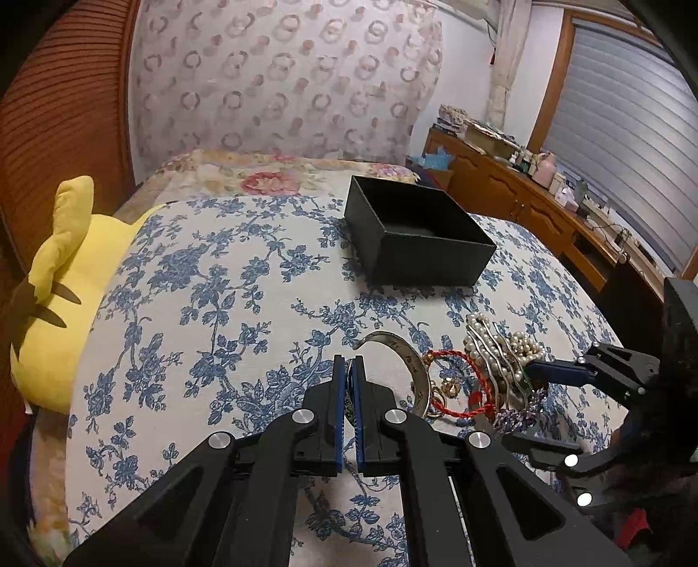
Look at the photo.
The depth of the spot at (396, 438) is 0.2 ft.
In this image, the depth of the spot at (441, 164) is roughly 5.7 ft.
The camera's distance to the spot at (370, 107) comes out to 5.5 ft.
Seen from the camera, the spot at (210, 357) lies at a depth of 0.5 ft.
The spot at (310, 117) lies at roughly 5.4 ft from the camera.
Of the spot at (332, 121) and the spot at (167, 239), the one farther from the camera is the spot at (332, 121).
